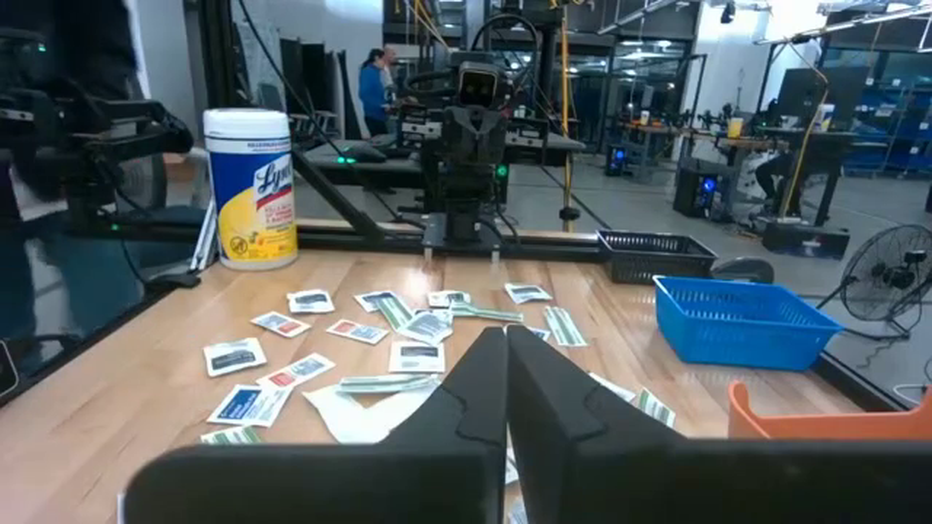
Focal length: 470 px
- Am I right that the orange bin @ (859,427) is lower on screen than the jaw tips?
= yes
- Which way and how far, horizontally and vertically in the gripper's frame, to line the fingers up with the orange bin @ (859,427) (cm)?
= right 26.7 / down 16.6
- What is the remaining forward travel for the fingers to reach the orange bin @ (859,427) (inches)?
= 6.7
